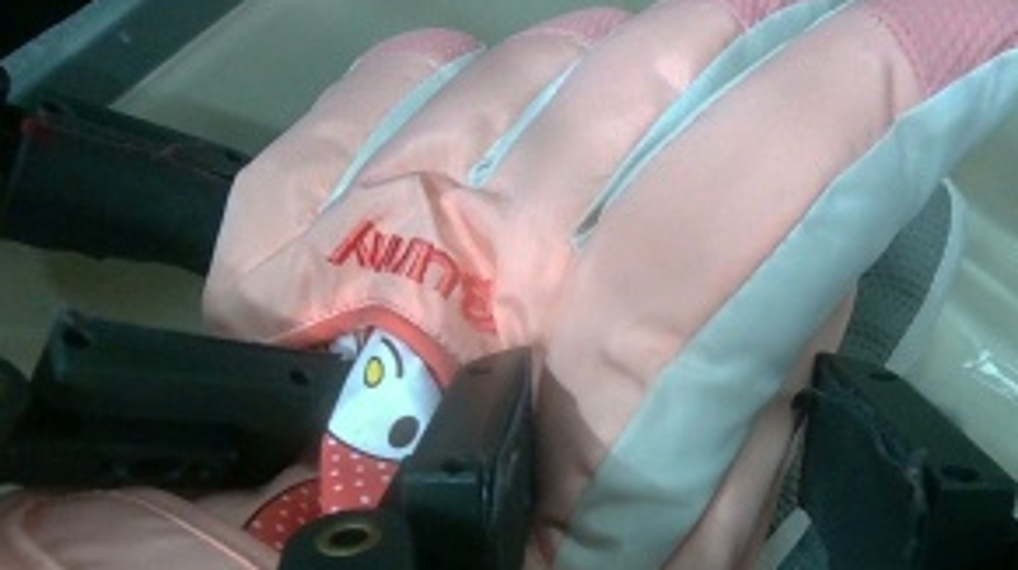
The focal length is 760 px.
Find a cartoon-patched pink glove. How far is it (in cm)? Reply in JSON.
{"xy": [617, 190], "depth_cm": 8.6}
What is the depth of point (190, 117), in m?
0.15
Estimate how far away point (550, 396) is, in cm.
8.6
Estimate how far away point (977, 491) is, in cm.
6.9
